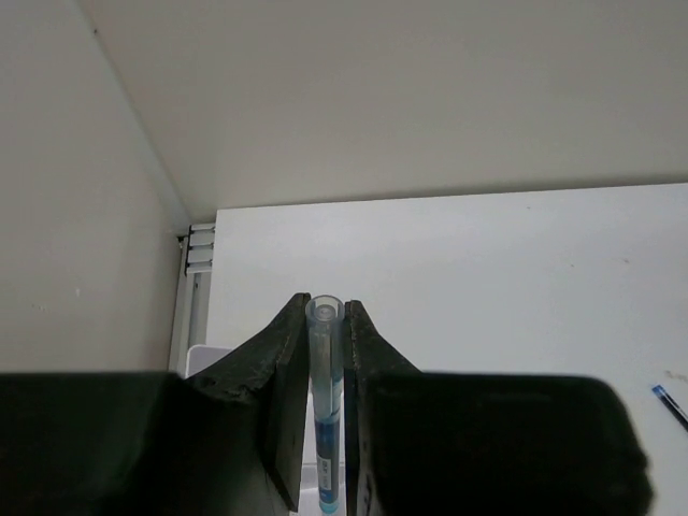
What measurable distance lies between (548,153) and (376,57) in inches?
12.07

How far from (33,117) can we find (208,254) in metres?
0.300

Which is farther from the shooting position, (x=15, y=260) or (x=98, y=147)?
(x=98, y=147)

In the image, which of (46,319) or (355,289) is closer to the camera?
(46,319)

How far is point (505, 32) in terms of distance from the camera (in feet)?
1.490

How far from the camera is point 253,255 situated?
57.4 cm

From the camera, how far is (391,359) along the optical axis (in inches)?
3.57

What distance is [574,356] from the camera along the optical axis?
49.9cm

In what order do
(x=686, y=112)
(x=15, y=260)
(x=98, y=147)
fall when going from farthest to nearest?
(x=686, y=112)
(x=98, y=147)
(x=15, y=260)

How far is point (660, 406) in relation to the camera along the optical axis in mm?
465

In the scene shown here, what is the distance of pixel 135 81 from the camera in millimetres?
456

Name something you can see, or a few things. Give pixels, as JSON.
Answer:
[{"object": "thin pen", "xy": [325, 409]}]

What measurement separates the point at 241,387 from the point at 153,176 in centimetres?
54.0

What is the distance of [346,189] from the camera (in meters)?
0.627

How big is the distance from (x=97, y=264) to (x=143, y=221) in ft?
0.439

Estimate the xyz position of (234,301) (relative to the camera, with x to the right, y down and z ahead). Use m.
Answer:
(-0.137, 0.050, 0.530)

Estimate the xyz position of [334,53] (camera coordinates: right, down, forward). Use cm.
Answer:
(-1.0, -22.5, 45.3)

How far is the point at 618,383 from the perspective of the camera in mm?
481
